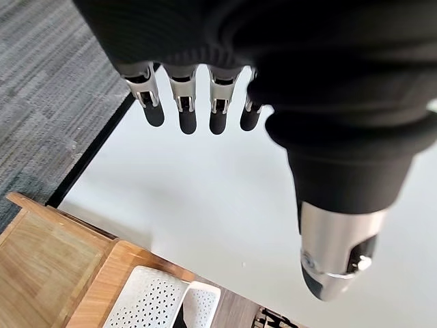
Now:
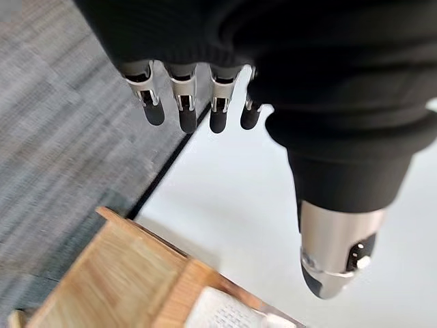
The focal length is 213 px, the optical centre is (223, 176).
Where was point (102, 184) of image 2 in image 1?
[11, 166]
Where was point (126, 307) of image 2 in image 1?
[48, 295]
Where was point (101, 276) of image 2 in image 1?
[16, 267]
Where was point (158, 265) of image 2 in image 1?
[83, 250]
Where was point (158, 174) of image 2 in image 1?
[83, 155]
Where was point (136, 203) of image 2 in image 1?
[57, 187]
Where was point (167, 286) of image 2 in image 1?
[92, 269]
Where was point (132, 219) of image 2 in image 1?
[54, 205]
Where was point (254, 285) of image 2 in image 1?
[184, 258]
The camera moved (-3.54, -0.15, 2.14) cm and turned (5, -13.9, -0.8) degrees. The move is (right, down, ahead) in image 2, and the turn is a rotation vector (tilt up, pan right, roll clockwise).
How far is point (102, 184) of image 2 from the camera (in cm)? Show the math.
In image 1: (11, 166)
Lens distortion: small
Without the rotation = (11, 166) rotated by (-5, 13.9, 0.8) degrees = (95, 183)
Disparity in x = 95 − 102 = -7 px, too small to triangulate
Depth by eye ≈ 60.2 cm
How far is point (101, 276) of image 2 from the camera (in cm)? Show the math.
In image 1: (16, 267)
Lens distortion: small
Without the rotation = (16, 267) rotated by (-5, 13.9, 0.8) degrees = (92, 269)
Disparity in x = 92 − 101 = -9 px, too small to triangulate
Depth by eye ≈ 45.1 cm
